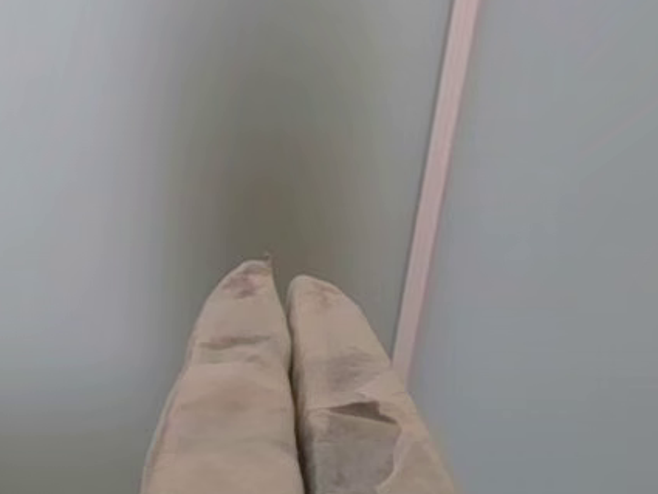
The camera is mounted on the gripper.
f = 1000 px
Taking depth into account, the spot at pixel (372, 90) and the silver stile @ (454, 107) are 4.1 centimeters apart.
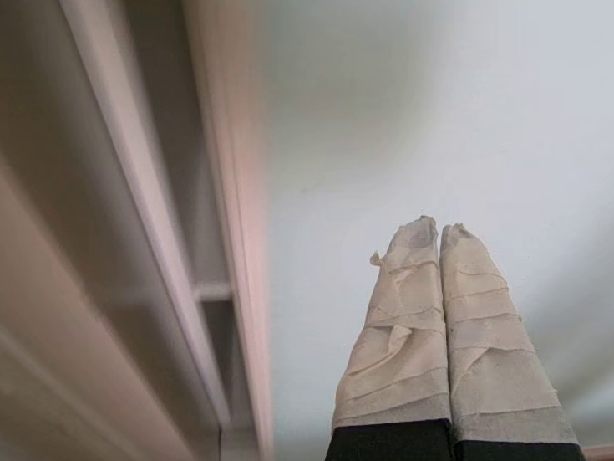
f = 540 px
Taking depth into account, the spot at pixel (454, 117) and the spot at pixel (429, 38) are 4.3 centimeters apart.
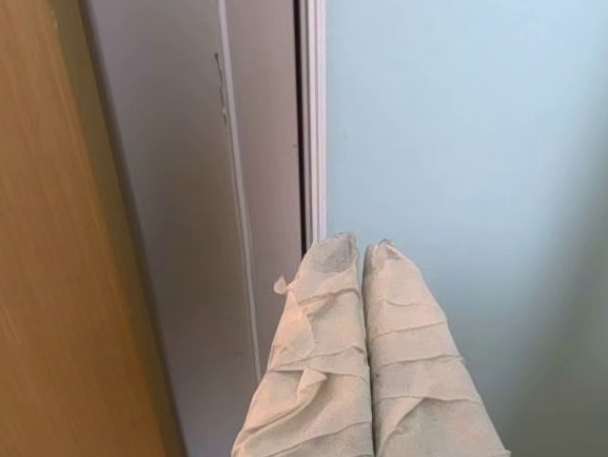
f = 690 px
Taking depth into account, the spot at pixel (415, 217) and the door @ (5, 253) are 33.8 centimeters apart.
